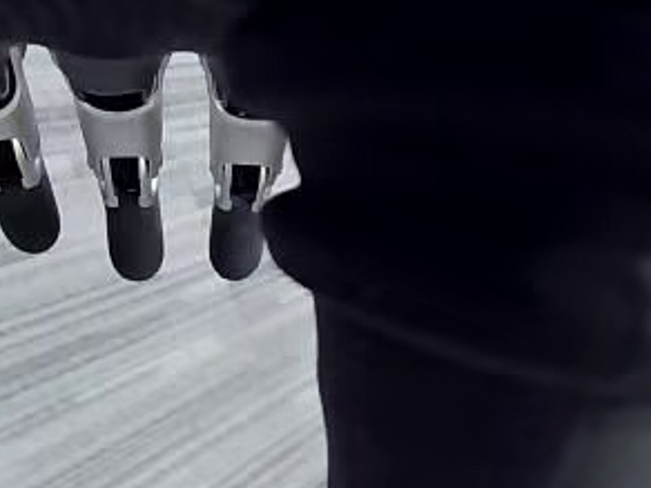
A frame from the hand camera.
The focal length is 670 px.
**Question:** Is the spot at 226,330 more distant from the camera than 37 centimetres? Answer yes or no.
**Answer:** yes

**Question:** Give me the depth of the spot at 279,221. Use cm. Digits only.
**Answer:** 7.2

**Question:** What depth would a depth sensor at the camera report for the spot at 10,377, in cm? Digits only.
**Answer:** 63.1

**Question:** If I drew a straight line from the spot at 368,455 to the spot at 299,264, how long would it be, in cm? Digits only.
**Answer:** 2.0

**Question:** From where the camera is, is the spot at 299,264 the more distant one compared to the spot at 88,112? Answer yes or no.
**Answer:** no

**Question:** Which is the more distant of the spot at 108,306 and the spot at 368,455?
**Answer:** spot at 108,306

